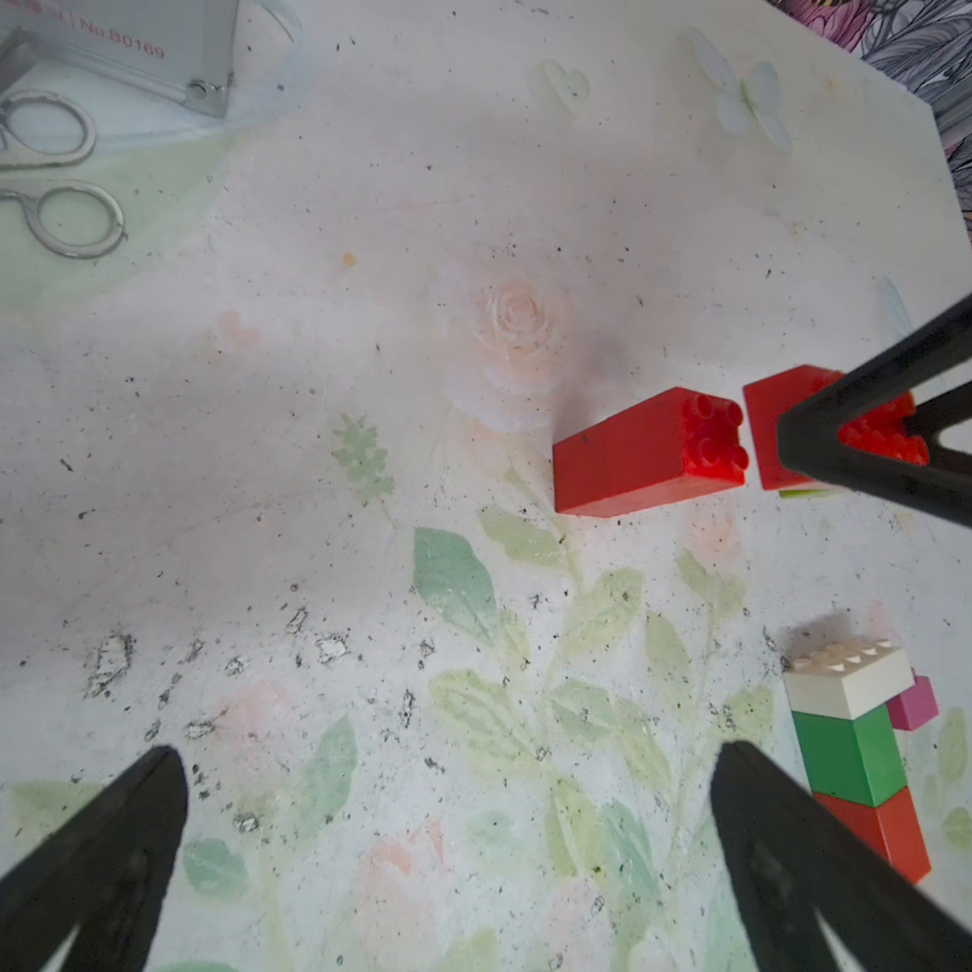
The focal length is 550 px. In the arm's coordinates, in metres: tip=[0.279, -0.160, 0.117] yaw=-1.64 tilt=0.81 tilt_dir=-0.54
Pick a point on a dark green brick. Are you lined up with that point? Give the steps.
Dark green brick: at (854, 764)
Where the gripper would land, going straight down: (323, 693)
Offset right in the image ≈ 0.262 m
Offset up in the image ≈ -0.045 m
Image right, in the arm's axes = (cos(yaw), sin(yaw)) = (cos(-1.64), sin(-1.64)) = (-0.069, -0.998)
Image up, in the arm's axes = (-sin(yaw), cos(yaw)) = (0.998, -0.069)
Move = offset right × image right + offset up × image up = 0.262 × (-0.069, -0.998) + (-0.045) × (0.998, -0.069) = (-0.063, -0.258) m
New position = tip + move = (0.279, -0.160) + (-0.063, -0.258) = (0.216, -0.418) m
Length of the move = √((-0.063)² + (-0.258)²) = 0.266 m
Lined up (within 0.02 m)? 0.266 ≥ 0.02, so no
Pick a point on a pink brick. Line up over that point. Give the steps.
Pink brick: at (914, 706)
Where the gripper would land, going straight down: (323, 693)
Offset right in the image ≈ 0.315 m
Offset up in the image ≈ -0.023 m
Image right, in the arm's axes = (cos(yaw), sin(yaw)) = (cos(-1.64), sin(-1.64)) = (-0.069, -0.998)
Image up, in the arm's axes = (-sin(yaw), cos(yaw)) = (0.998, -0.069)
Move = offset right × image right + offset up × image up = 0.315 × (-0.069, -0.998) + (-0.023) × (0.998, -0.069) = (-0.045, -0.313) m
New position = tip + move = (0.279, -0.160) + (-0.045, -0.313) = (0.234, -0.473) m
Length of the move = √((-0.045)² + (-0.313)²) = 0.316 m
Lined up before moving (within 0.02 m)? 0.316 ≥ 0.02, so no
